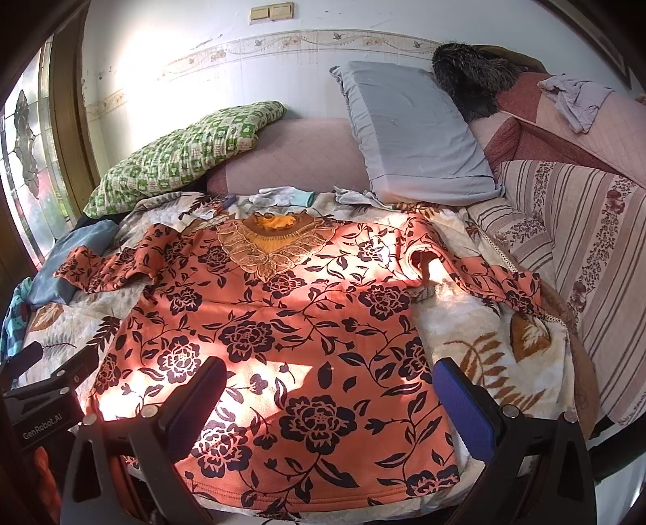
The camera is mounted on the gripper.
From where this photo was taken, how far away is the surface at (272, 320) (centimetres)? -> 33.8 cm
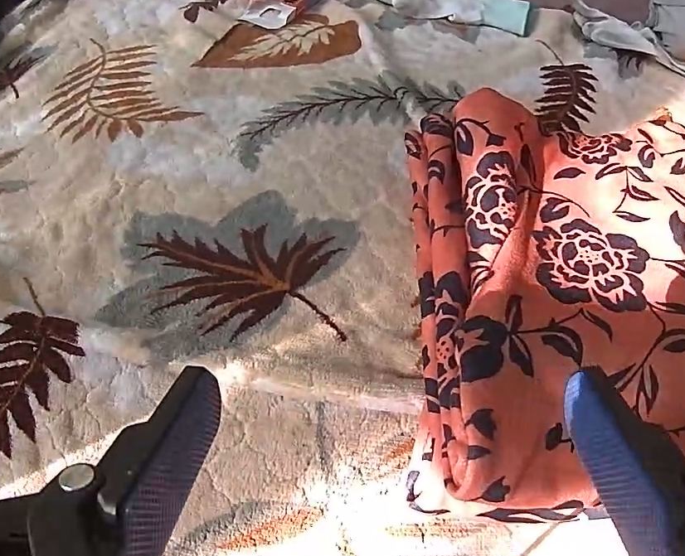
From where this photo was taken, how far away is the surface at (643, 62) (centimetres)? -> 47.6 cm
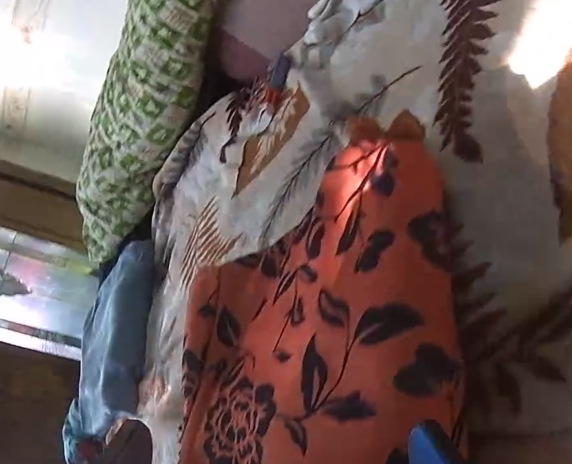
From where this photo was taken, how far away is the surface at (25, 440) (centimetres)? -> 86.0 cm
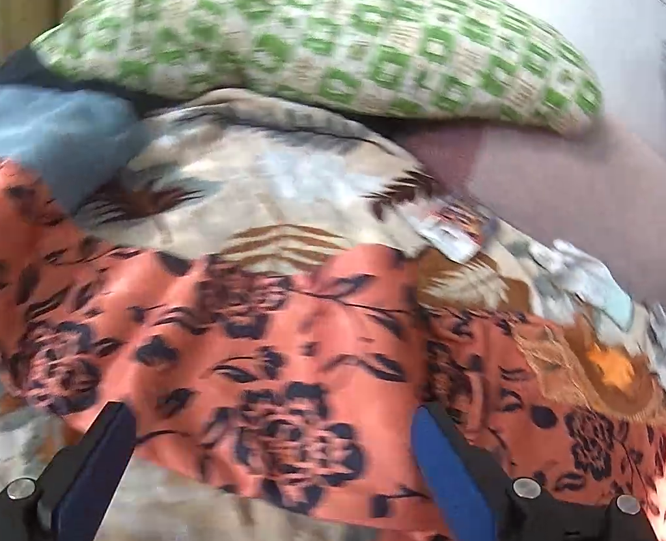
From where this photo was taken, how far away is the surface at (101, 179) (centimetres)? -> 29.7 cm
